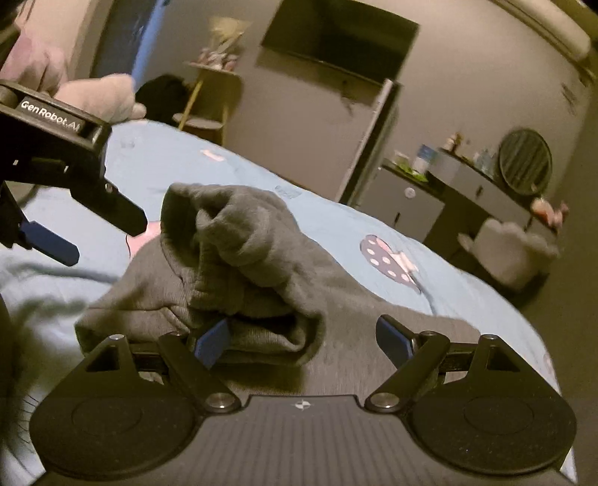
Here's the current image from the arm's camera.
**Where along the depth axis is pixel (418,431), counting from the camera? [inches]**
1.8 in

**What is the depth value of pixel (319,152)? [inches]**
71.4 in

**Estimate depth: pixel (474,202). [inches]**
49.0 in

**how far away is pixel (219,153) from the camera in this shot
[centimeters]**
59.9 cm

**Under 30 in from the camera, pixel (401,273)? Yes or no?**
Yes

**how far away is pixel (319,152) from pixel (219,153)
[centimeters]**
133.6 cm

